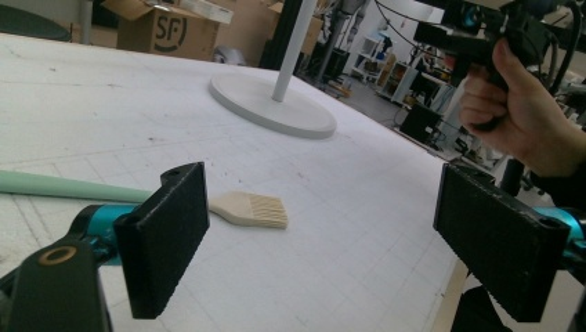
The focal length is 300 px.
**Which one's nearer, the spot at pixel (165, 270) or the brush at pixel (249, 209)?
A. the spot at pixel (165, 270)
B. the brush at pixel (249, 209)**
A

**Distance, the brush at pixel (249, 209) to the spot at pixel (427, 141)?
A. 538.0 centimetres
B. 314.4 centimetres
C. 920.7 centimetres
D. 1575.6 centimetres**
B

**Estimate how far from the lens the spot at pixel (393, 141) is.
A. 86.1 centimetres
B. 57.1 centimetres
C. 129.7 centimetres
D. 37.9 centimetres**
B

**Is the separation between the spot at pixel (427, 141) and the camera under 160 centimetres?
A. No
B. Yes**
A

